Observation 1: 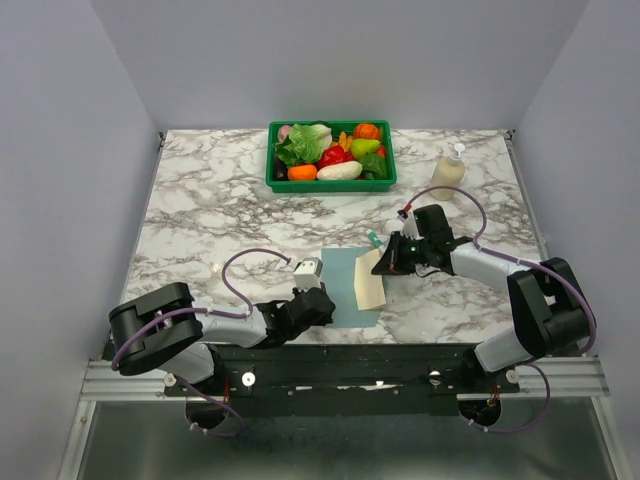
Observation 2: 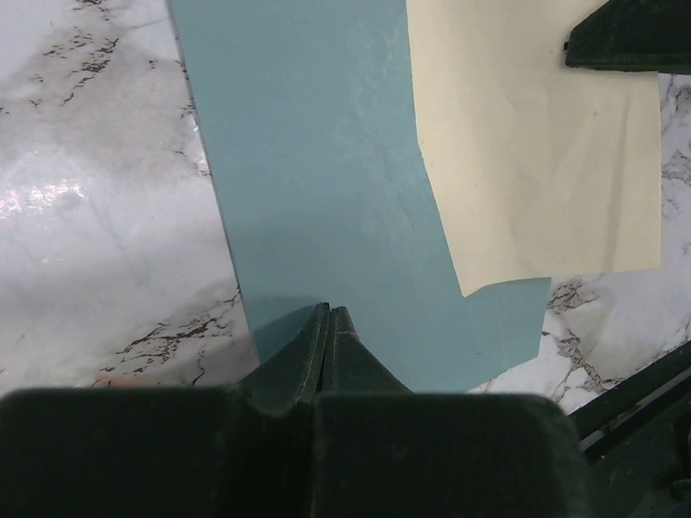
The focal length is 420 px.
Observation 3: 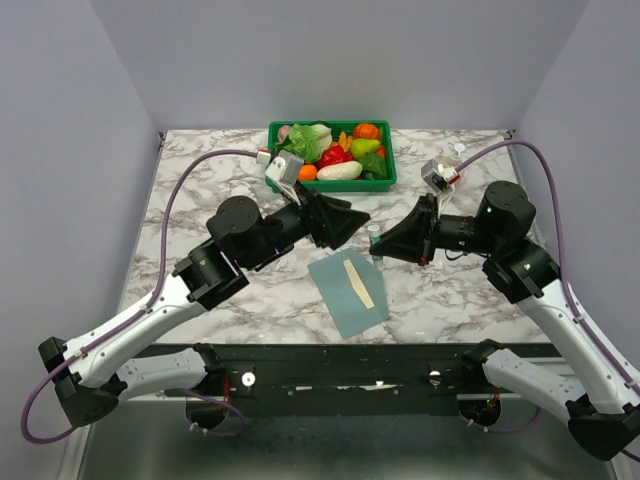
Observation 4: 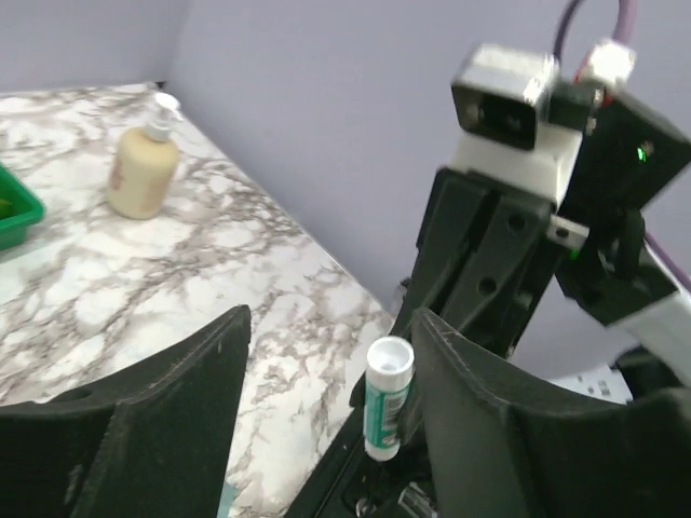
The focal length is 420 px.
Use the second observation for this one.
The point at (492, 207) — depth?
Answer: About 187 mm
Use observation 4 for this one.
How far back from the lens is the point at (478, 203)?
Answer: About 203 mm
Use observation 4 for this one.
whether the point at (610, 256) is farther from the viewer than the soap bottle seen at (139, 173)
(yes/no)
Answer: No
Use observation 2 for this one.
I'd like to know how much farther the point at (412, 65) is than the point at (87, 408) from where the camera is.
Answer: About 134 mm
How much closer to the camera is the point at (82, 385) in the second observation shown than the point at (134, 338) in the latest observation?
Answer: 391 mm
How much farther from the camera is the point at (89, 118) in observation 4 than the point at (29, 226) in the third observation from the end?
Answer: 579 mm
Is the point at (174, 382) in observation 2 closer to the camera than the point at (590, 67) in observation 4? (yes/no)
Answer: Yes
